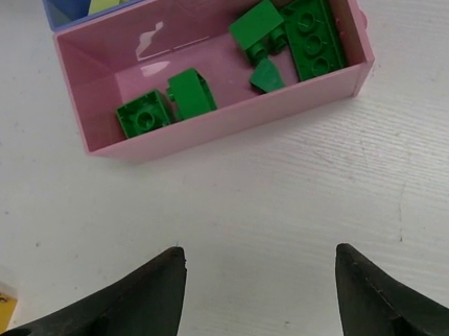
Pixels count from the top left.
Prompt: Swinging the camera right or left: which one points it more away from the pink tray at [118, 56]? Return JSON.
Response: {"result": "right"}

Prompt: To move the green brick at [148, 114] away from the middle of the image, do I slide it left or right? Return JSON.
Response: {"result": "left"}

